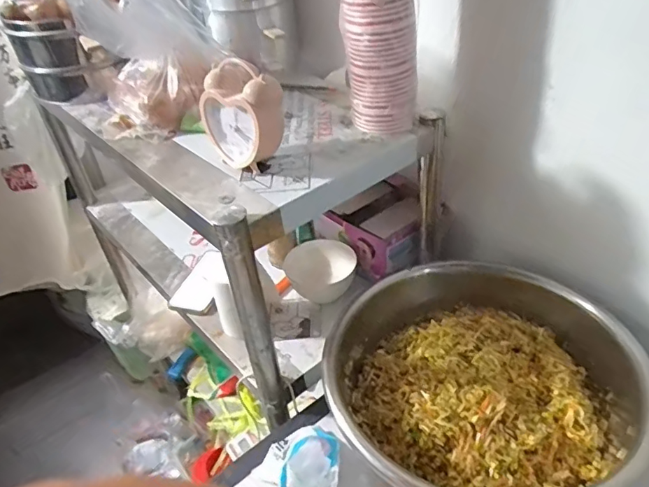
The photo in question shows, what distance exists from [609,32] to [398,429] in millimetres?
545

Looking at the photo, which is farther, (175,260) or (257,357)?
(175,260)

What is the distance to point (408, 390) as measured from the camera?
673 millimetres

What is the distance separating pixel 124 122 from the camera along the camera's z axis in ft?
2.619

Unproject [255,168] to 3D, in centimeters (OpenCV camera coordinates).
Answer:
(-8.9, -9.7, 65.1)

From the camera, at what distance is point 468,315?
2.523 ft

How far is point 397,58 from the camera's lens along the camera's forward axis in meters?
0.660

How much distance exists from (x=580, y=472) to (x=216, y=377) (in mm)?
816

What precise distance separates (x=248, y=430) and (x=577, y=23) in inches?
36.83

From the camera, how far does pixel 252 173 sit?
65.1 centimetres

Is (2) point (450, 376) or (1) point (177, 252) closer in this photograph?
(2) point (450, 376)

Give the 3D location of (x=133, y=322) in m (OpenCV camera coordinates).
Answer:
(-0.445, 0.183, 1.178)

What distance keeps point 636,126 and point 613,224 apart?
135 millimetres

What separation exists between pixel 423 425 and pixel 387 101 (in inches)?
16.83

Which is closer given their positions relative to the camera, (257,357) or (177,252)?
(257,357)

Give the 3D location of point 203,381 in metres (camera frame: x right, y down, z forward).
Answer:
(-0.295, 0.335, 1.229)

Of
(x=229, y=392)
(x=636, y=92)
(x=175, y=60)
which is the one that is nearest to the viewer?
(x=636, y=92)

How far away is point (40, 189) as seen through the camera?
1.494 metres

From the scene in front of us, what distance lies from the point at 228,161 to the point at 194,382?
721 millimetres

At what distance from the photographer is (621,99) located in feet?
2.042

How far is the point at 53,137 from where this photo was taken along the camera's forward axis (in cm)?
121.3

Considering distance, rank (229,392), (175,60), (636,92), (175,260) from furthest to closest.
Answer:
(229,392), (175,260), (175,60), (636,92)

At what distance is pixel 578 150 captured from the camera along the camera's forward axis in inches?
26.56
